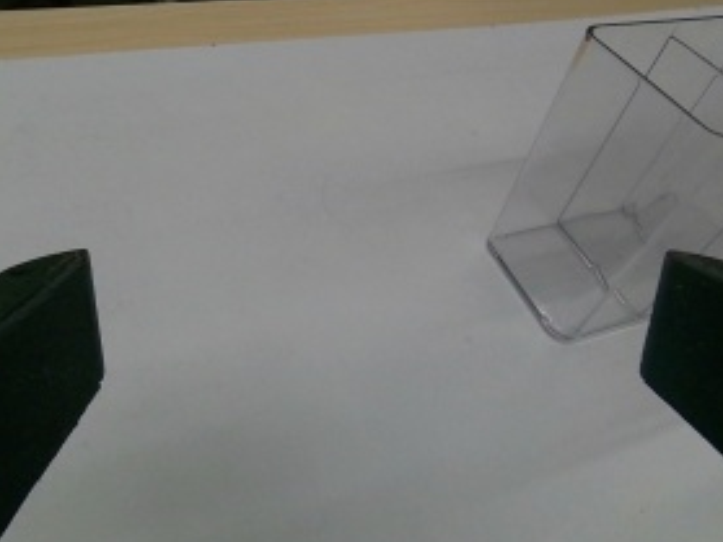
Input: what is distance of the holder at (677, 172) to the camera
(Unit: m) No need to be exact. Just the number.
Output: 0.17
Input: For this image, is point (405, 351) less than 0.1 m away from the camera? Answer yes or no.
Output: No
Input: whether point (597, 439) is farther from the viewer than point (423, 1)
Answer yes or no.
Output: No
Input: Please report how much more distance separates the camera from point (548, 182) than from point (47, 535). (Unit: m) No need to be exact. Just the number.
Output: 0.07
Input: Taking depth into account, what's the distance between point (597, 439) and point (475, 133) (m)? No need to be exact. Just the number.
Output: 0.18
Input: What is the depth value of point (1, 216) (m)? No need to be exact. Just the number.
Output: 0.23
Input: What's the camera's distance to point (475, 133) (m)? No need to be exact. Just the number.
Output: 0.32
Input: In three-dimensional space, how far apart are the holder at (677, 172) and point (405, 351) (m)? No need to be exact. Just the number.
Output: 0.11
